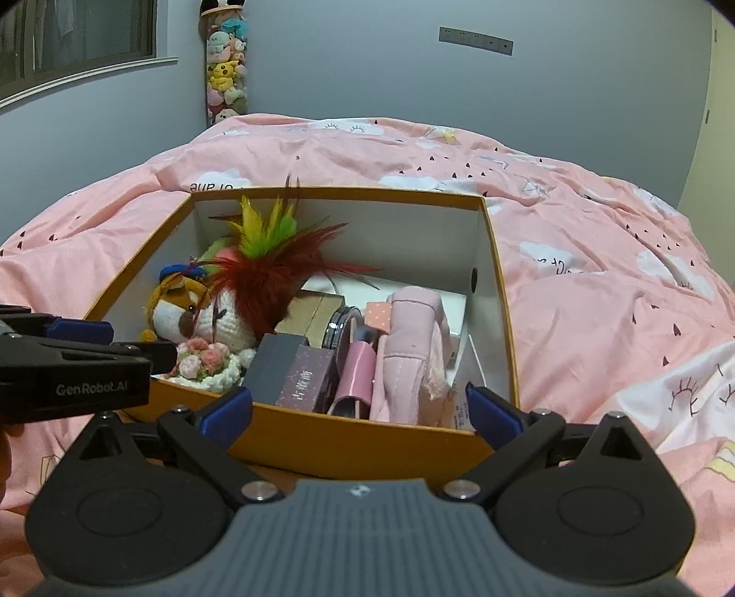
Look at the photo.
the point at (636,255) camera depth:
51 centimeters.
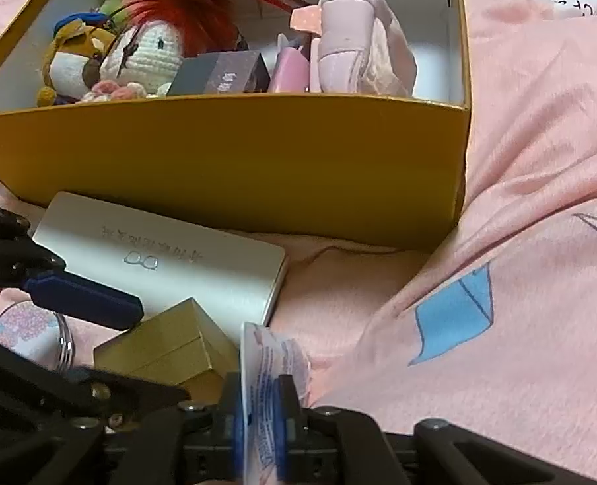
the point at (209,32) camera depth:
30 centimeters.
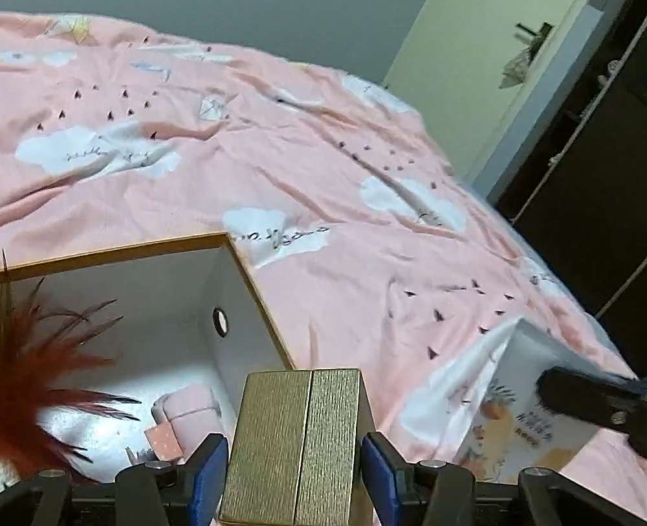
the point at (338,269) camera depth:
51 centimeters.
